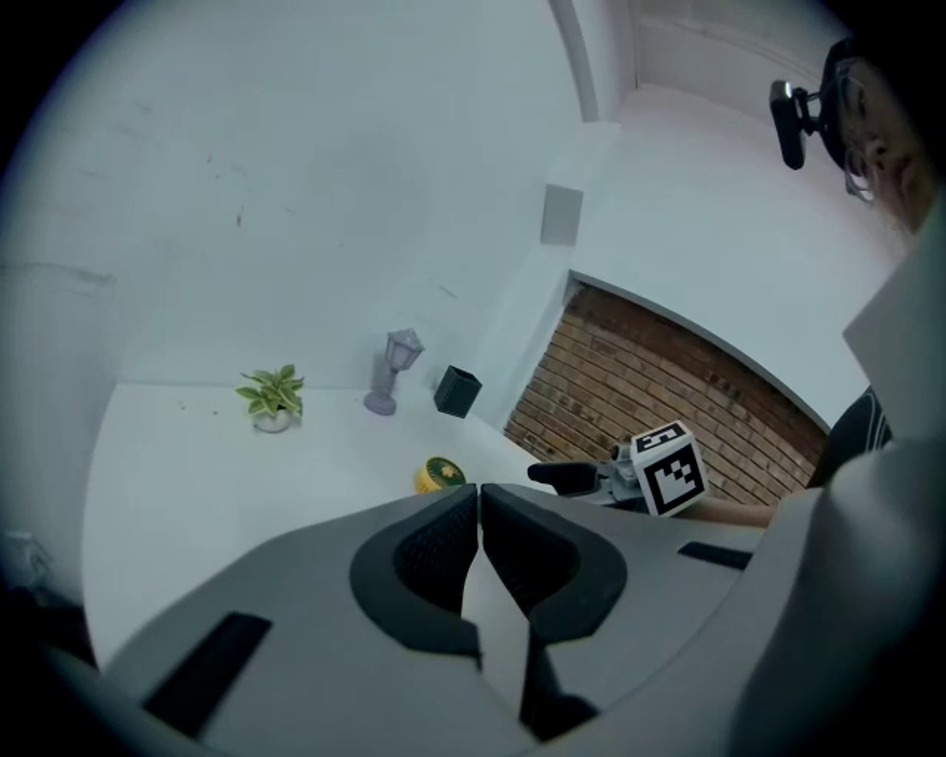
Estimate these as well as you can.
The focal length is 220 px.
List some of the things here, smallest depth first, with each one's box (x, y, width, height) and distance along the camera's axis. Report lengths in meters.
1. green potted plant: [236, 365, 68, 68]; 0.226 m
2. yellow green round container: [415, 457, 51, 37]; 0.305 m
3. purple lamp post figurine: [364, 328, 60, 87]; 0.421 m
4. black square cup: [435, 365, 47, 53]; 0.607 m

